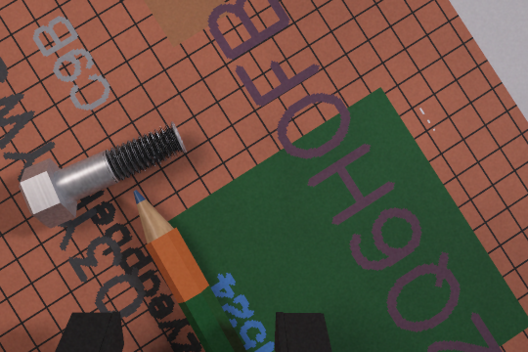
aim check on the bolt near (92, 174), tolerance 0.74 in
No

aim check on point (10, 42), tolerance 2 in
No

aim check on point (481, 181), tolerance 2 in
No

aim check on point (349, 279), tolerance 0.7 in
No

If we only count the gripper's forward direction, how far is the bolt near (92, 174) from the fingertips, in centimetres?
2.3 cm

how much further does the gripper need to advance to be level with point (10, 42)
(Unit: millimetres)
52 mm

